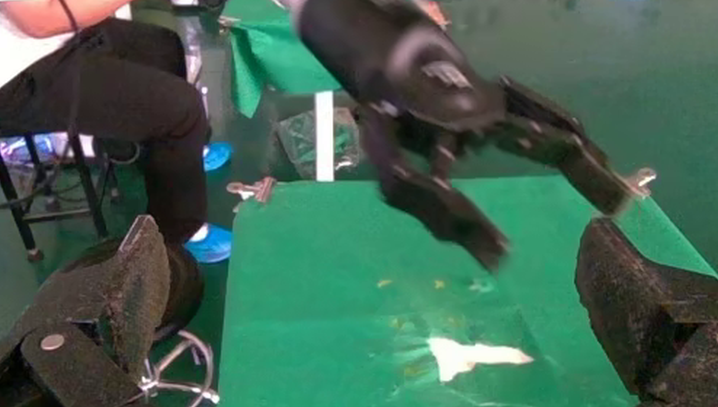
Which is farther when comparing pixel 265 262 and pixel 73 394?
pixel 265 262

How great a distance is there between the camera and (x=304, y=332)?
2.277ft

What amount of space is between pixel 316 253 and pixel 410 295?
0.448 feet

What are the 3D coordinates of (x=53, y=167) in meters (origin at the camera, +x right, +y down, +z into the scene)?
(-1.030, -0.120, 2.074)

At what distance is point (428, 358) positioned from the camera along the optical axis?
26.33 inches

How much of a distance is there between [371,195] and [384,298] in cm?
21.6

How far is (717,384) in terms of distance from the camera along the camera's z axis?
0.091 meters

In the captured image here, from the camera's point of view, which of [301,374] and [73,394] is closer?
[73,394]

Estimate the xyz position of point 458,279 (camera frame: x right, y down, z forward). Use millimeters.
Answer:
(118, 92, 772)

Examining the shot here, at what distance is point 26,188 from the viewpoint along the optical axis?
79.62 inches

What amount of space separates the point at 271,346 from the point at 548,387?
286 millimetres

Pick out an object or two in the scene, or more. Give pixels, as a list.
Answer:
- seated person (79,57)

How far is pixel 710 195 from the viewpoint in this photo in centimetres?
222.7

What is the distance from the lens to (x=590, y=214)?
2.941ft

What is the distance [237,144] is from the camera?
2.514 m

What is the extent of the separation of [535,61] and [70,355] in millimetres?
3247

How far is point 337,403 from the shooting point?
61.7 centimetres

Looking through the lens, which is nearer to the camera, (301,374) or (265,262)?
(301,374)
